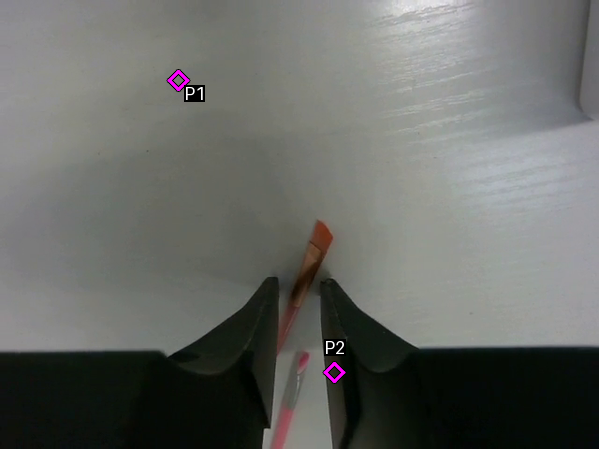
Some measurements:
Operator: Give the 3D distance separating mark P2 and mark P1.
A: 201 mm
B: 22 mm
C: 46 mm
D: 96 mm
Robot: D
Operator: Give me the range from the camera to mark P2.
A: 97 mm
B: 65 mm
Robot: A
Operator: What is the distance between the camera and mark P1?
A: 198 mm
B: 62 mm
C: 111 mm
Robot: C
